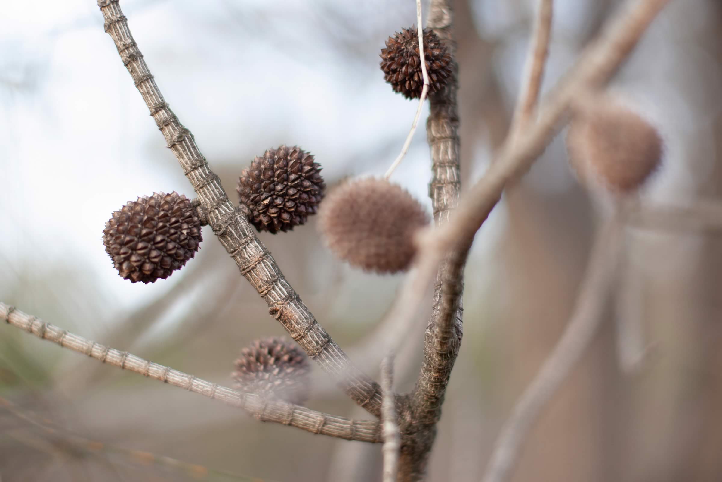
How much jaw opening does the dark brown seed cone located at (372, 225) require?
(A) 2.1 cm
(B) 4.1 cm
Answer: A
